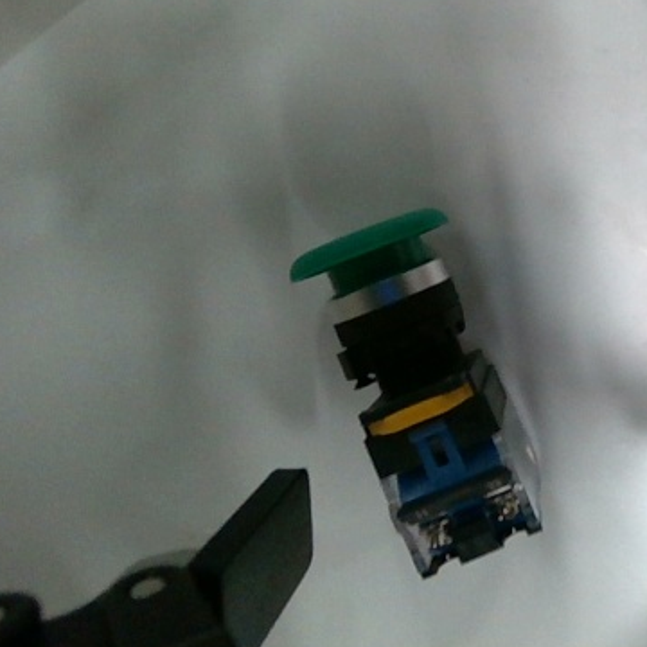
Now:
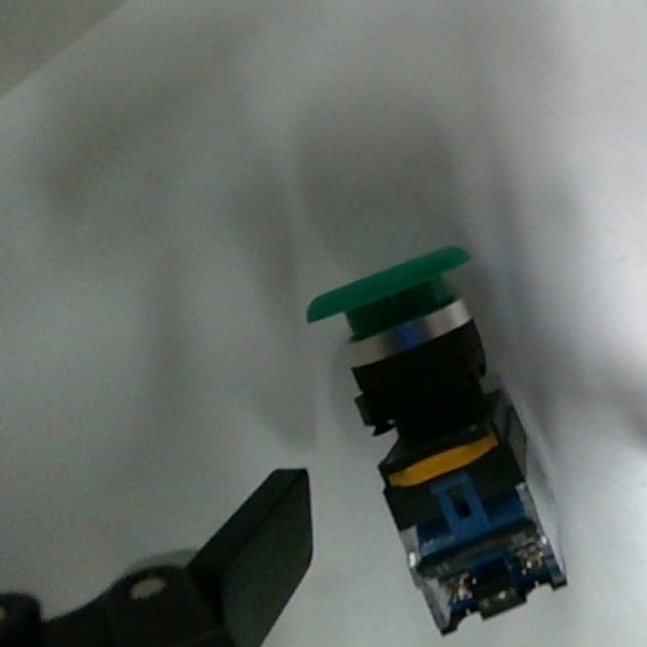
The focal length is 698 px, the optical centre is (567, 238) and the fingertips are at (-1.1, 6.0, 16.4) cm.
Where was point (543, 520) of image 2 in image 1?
[519, 468]
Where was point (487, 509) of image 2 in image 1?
[464, 457]
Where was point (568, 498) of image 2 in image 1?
[556, 470]
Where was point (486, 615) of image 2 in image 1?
[464, 559]
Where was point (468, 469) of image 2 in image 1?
[444, 418]
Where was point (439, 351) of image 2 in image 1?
[417, 306]
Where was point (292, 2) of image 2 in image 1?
out of view
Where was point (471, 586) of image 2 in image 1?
[450, 532]
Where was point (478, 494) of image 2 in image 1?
[454, 443]
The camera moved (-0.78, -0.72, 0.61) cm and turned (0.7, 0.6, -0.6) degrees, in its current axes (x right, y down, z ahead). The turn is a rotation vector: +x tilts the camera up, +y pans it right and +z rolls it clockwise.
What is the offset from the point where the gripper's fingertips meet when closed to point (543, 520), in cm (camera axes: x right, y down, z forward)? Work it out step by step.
Same point in image 1: (519, 468)
Lens distortion: small
With the camera's turn undone = (519, 468) rotated by (-0.7, -0.6, 0.6) degrees = (509, 477)
Disparity in y = 477 - 520 = -43 px
Pixels from centre = 477 - 238 = 239 px
Depth = (focal length · move down - pixels from centre · move ahead) / disparity = (698 · (-0.72) - 239 · 0.61) / (-43) = (-502.56 - 145.79) / (-43) = -648.35 / (-43) = 15.1 cm
Right of the camera = (x - centre x) · depth / focal length = (543 - 567) · 15.1 / 698 = -0.5 cm
Down from the camera = (y - centre y) · depth / focal length = (520 - 238) · 15.1 / 698 = 6.1 cm
Offset = (right, down, depth) - fingertips = (-0.5, 6.1, 15.1) - (-1.1, 6.0, 16.4) = (0.6, 0.1, -1.3) cm
Would the fingertips close on that exact spot? yes
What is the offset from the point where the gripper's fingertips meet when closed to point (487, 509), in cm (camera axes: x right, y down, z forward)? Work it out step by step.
Same point in image 1: (464, 457)
Lens distortion: small
With the camera's turn undone = (464, 457) rotated by (-0.7, -0.6, 0.6) degrees = (454, 466)
Disparity in y = 466 - 509 = -43 px
Pixels from centre = 466 - 238 = 228 px
Depth = (focal length · move down - pixels from centre · move ahead) / disparity = (698 · (-0.72) - 228 · 0.61) / (-43) = (-502.56 - 139.08) / (-43) = -641.64 / (-43) = 14.9 cm
Right of the camera = (x - centre x) · depth / focal length = (487 - 567) · 14.9 / 698 = -1.7 cm
Down from the camera = (y - centre y) · depth / focal length = (509 - 238) · 14.9 / 698 = 5.8 cm
Offset = (right, down, depth) - fingertips = (-1.7, 5.8, 14.9) - (-1.1, 6.0, 16.4) = (-0.6, -0.2, -1.5) cm
Would the fingertips close on that exact spot? yes
